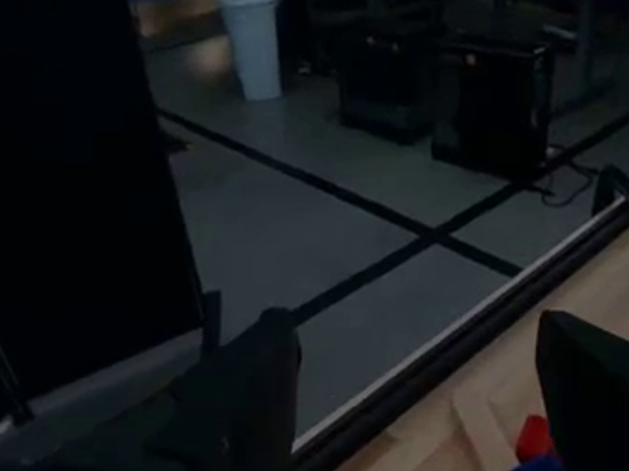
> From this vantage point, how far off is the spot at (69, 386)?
Around 1.8 m.
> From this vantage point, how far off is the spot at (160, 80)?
Around 4.2 m.
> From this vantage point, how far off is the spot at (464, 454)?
Around 0.4 m.
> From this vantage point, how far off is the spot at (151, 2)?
Around 4.0 m.
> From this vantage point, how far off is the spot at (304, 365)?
Around 1.8 m.
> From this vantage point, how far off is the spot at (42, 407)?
Around 1.7 m.
